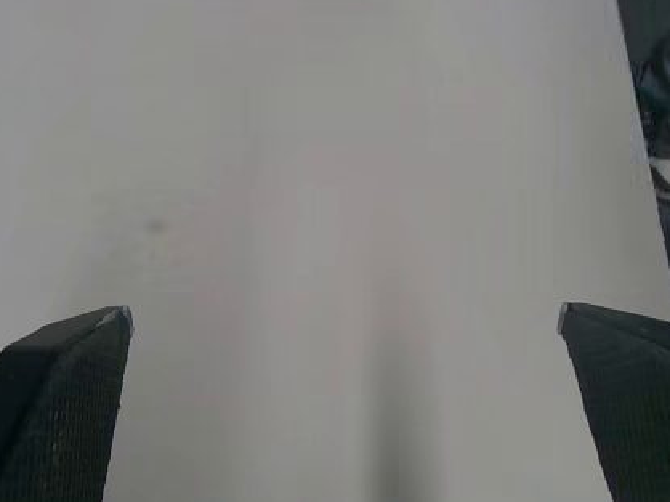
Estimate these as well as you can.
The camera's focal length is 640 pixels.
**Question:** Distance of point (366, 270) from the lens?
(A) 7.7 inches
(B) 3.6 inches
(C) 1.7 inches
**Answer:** (A) 7.7 inches

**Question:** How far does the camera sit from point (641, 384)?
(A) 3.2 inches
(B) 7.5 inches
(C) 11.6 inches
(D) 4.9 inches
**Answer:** (A) 3.2 inches

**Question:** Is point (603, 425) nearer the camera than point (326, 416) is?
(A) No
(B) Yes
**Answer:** (B) Yes

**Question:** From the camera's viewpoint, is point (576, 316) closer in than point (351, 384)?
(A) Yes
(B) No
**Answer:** (A) Yes

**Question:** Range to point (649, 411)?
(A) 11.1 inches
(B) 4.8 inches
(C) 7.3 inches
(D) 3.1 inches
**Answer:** (D) 3.1 inches

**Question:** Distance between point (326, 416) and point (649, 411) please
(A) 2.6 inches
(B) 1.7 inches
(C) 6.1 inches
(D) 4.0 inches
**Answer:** (D) 4.0 inches

